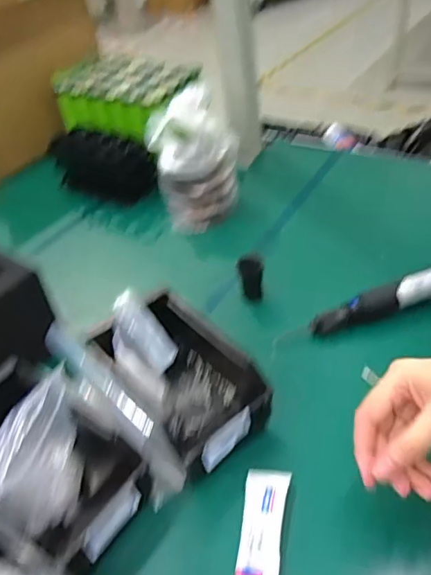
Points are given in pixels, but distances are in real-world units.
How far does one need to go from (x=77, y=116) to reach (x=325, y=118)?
2.180 meters

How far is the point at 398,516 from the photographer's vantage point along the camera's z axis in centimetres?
41.9

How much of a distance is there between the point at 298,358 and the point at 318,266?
254 mm

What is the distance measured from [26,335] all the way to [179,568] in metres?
0.256

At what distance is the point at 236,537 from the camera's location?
1.408ft

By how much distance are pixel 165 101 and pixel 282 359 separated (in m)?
0.459

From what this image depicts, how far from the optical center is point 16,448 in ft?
1.255

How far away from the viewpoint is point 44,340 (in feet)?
1.702

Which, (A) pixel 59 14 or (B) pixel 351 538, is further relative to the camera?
(A) pixel 59 14

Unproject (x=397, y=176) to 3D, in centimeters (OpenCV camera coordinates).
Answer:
(28.7, -17.5, 79.2)

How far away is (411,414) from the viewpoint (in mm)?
375

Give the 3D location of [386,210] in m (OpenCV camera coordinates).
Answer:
(0.257, -0.114, 0.753)

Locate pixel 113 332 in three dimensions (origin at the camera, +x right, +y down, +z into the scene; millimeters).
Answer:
(-97, 44, 501)

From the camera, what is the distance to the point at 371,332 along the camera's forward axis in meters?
0.560

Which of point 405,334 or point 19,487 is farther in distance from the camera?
point 405,334

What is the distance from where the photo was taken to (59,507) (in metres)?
0.441

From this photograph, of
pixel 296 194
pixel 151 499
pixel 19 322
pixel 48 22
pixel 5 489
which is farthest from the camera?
pixel 48 22

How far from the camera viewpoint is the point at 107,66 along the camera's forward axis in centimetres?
90.8

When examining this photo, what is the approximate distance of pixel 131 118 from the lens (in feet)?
2.681

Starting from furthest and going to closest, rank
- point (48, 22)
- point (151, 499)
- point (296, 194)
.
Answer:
point (48, 22) > point (296, 194) > point (151, 499)

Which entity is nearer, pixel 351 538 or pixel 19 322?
pixel 351 538

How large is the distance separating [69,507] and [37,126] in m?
0.694

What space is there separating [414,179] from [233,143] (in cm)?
28.9
